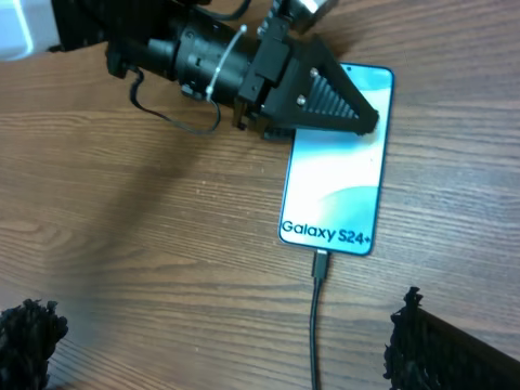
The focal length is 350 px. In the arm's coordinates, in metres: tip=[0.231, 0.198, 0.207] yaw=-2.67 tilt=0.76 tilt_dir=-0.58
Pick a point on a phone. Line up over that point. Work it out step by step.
Phone: at (336, 158)
Where the gripper would land: (340, 287)
Offset right in the picture ≈ 0.004 m
Offset up in the picture ≈ 0.108 m
Picture right, in the arm's axes = (cos(yaw), sin(yaw)) = (cos(-2.67), sin(-2.67)) = (-0.891, -0.454)
Picture up, in the arm's axes = (-sin(yaw), cos(yaw)) = (0.454, -0.891)
Move = offset right × picture right + offset up × picture up = 0.004 × (-0.891, -0.454) + 0.108 × (0.454, -0.891) = (0.045, -0.098) m
Goal = tip + move = (0.231, 0.198) + (0.045, -0.098) = (0.276, 0.100) m
Length of the move = √(0.045² + (-0.098)²) = 0.108 m
Lined up to begin with (within 0.02 m)? 0.108 ≥ 0.02, so no
